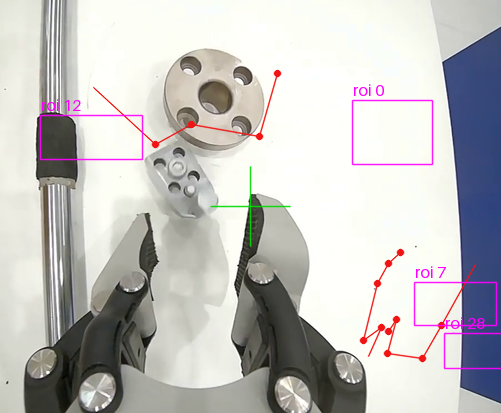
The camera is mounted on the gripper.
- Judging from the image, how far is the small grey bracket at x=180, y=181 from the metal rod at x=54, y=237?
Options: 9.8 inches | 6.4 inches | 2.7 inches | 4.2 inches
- 2.7 inches
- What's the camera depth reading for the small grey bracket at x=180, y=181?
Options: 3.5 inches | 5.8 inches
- 5.8 inches
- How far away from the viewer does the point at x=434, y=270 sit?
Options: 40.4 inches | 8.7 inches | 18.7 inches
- 8.7 inches
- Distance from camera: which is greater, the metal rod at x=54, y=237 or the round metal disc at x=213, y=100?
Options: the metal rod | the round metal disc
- the round metal disc
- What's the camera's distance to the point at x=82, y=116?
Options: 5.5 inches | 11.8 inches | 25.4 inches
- 5.5 inches
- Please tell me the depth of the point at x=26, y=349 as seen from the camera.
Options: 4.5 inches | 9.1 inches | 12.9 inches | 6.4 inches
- 4.5 inches
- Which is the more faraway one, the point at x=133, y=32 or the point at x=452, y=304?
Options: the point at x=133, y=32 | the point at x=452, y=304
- the point at x=452, y=304
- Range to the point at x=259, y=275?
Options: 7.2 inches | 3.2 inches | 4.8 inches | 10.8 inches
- 3.2 inches
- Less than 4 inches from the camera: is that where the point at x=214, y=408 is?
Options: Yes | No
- Yes
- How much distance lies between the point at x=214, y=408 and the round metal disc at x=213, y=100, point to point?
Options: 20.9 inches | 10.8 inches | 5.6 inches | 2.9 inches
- 5.6 inches
